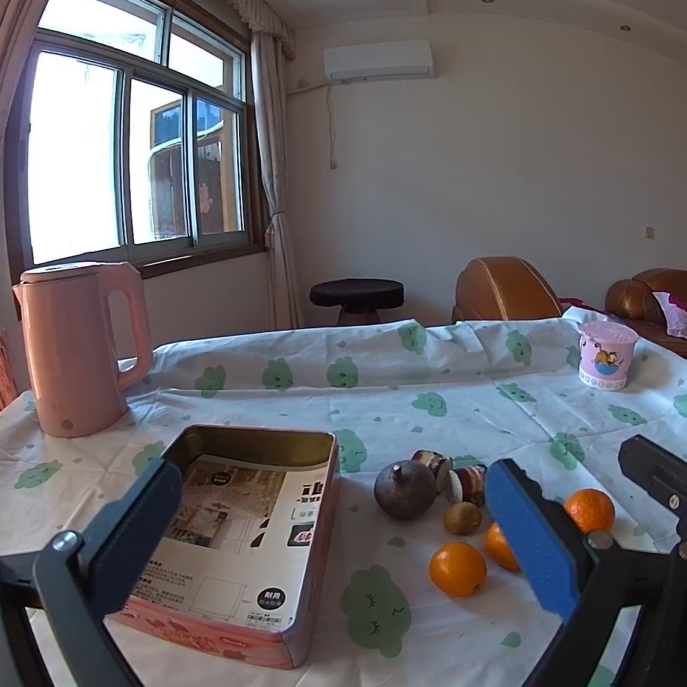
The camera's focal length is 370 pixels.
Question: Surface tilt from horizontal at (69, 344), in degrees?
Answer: 88°.

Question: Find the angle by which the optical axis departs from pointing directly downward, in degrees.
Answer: 72°.

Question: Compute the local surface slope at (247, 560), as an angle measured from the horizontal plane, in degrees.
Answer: 0°.

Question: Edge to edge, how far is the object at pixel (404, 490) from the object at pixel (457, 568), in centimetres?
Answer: 5.1 cm.

